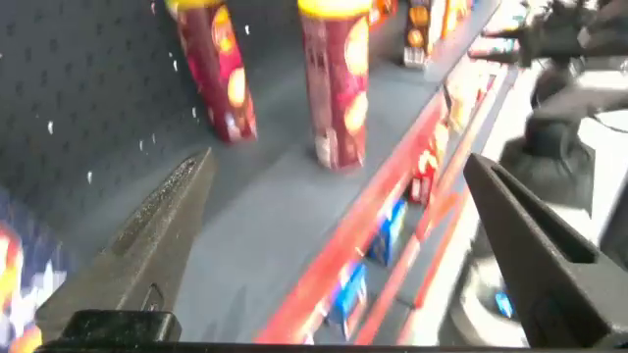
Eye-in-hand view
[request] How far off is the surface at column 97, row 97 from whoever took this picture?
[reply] 38.2 cm.
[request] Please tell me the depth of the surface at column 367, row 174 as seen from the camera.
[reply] 42.2 cm.
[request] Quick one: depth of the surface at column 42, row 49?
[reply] 32.5 cm.
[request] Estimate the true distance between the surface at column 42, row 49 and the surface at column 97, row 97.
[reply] 6.9 cm.
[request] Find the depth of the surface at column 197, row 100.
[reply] 50.2 cm.
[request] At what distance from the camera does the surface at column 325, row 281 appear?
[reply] 34.1 cm.
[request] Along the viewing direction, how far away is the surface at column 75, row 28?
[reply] 34.2 cm.
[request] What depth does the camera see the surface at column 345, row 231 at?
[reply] 36.9 cm.
